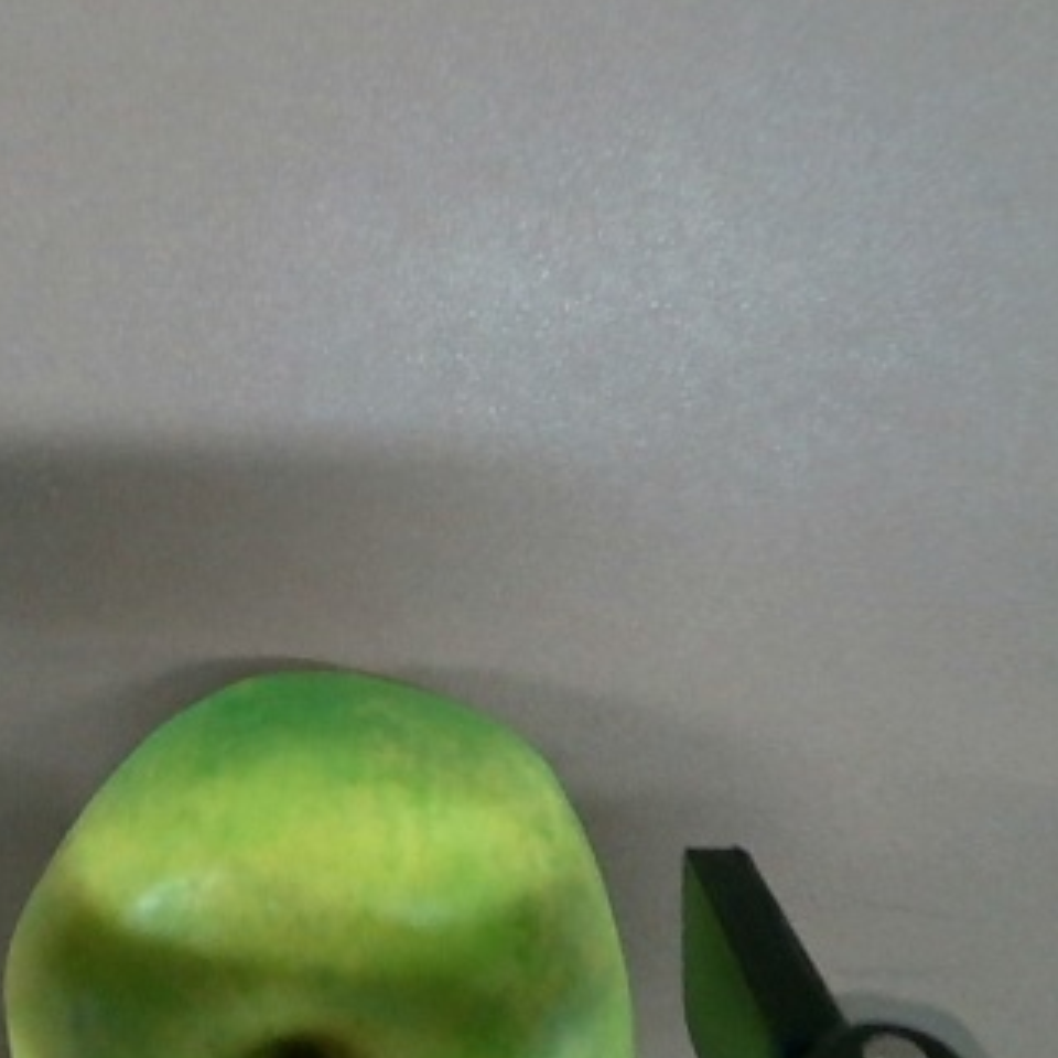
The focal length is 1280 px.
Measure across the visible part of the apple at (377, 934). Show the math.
True size ≈ 7.3 cm
Edge pixels: (18, 934), (616, 934)
Apparent size = 616 - 18 = 598 px
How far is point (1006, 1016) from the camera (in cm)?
20.4
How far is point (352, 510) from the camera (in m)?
0.203
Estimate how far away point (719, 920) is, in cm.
13.0
